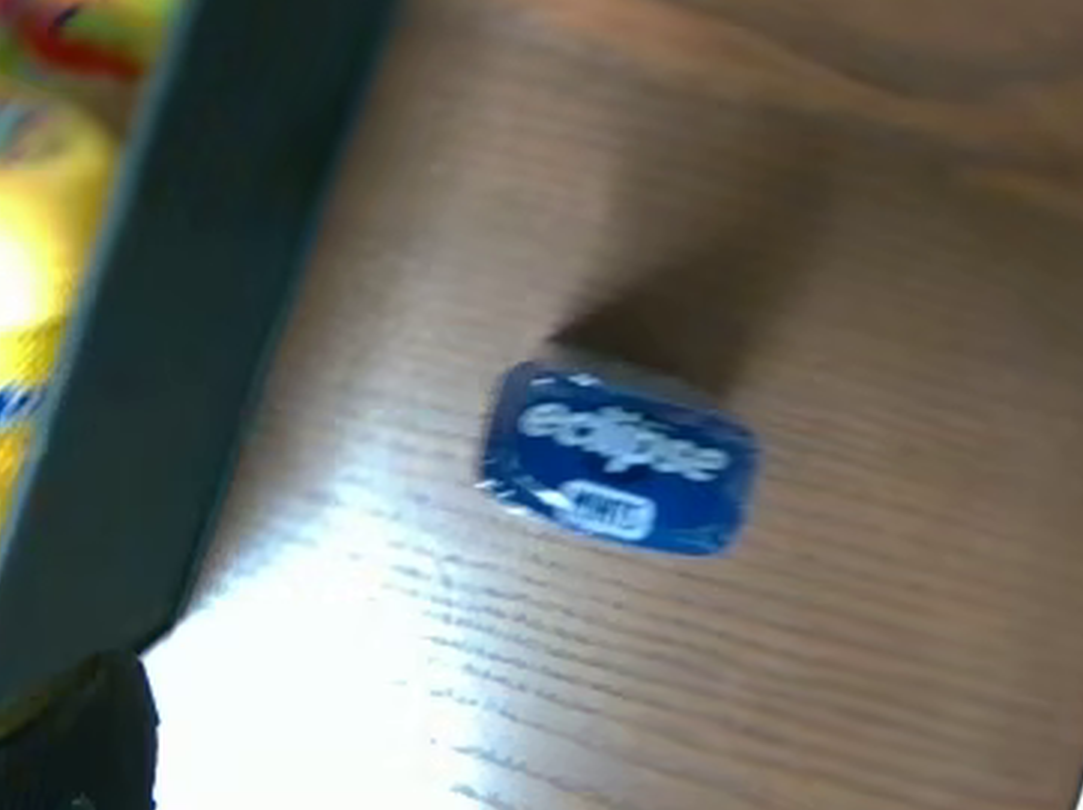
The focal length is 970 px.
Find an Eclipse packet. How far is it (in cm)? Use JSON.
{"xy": [617, 461], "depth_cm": 14.0}
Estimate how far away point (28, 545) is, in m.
0.145
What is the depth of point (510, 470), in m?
0.141
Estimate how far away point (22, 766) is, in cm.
7.7
